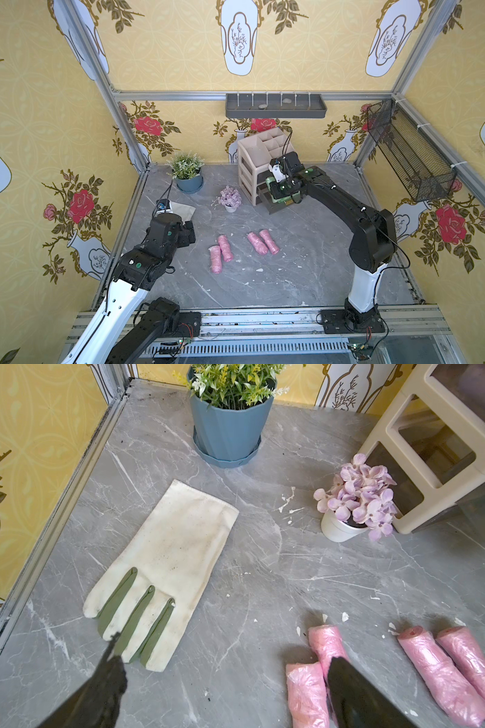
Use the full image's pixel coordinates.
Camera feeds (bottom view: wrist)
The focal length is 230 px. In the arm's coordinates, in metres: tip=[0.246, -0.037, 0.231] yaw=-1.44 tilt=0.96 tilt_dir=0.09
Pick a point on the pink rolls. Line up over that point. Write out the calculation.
Pink rolls: pixel (308, 699)
Where the gripper would land: (213, 669)
Offset right in the picture ≈ 0.105 m
Offset up in the picture ≈ -0.027 m
Picture right, in the arm's axes = (cos(yaw), sin(yaw)) = (cos(-1.44), sin(-1.44)) = (0.130, -0.991)
Picture up, in the arm's axes = (-sin(yaw), cos(yaw)) = (0.991, 0.130)
Move = offset right × picture right + offset up × picture up = 0.105 × (0.130, -0.991) + (-0.027) × (0.991, 0.130) = (-0.013, -0.108) m
Target = tip + move = (0.246, -0.037) + (-0.013, -0.108) = (0.233, -0.145) m
Distance to move = √((-0.013)² + (-0.108)²) = 0.109 m
Lined up already (within 0.02 m)? 0.109 ≥ 0.02, so no
